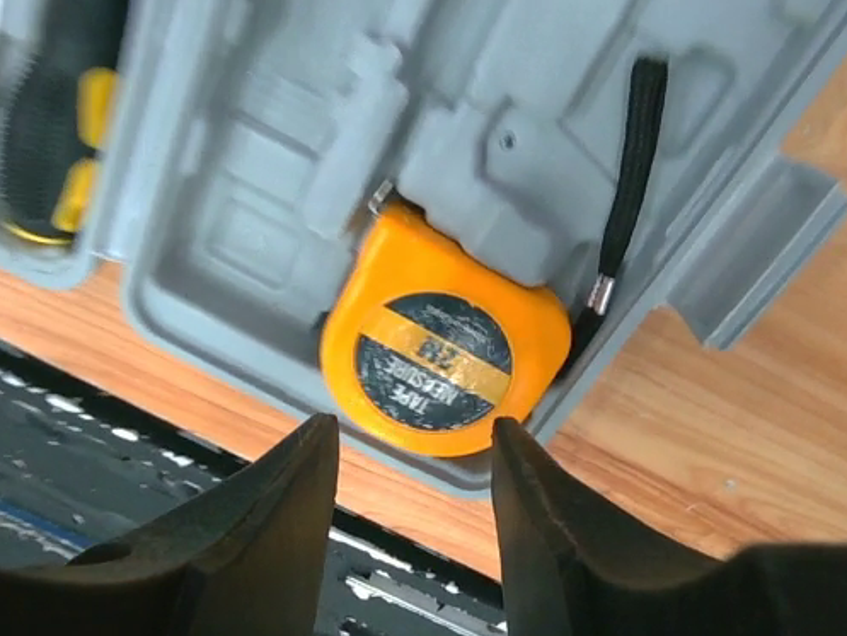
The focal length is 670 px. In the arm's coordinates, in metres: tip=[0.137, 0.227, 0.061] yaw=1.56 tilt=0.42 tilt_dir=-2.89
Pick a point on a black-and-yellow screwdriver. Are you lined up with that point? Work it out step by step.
Black-and-yellow screwdriver: pixel (58, 113)
Going straight down, the gripper lands at: (428, 378)
Gap right in the picture ≈ -0.086 m
Gap up in the picture ≈ 0.064 m
Picture right, in the arm's axes = (cos(yaw), sin(yaw)) = (cos(1.56), sin(1.56)) = (0.011, 1.000)
Picture up, in the arm's axes = (-sin(yaw), cos(yaw)) = (-1.000, 0.011)
Move = gap right × picture right + gap up × picture up = -0.086 × (0.011, 1.000) + 0.064 × (-1.000, 0.011) = (-0.065, -0.085) m
New position = tip + move = (0.137, 0.227) + (-0.065, -0.085) = (0.072, 0.142) m
Length of the move = √((-0.065)² + (-0.085)²) = 0.107 m
Lined up (within 0.02 m)? 0.107 ≥ 0.02, so no
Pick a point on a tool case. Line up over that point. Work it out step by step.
Tool case: pixel (297, 74)
Going straight down, the gripper lands at: (428, 378)
Gap right in the picture ≈ -0.035 m
Gap up in the picture ≈ 0.072 m
Picture right, in the arm's axes = (cos(yaw), sin(yaw)) = (cos(1.56), sin(1.56)) = (0.011, 1.000)
Picture up, in the arm's axes = (-sin(yaw), cos(yaw)) = (-1.000, 0.011)
Move = gap right × picture right + gap up × picture up = -0.035 × (0.011, 1.000) + 0.072 × (-1.000, 0.011) = (-0.072, -0.034) m
New position = tip + move = (0.137, 0.227) + (-0.072, -0.034) = (0.065, 0.193) m
Length of the move = √((-0.072)² + (-0.034)²) = 0.080 m
Lined up before the move (within 0.02 m)? 0.080 ≥ 0.02, so no
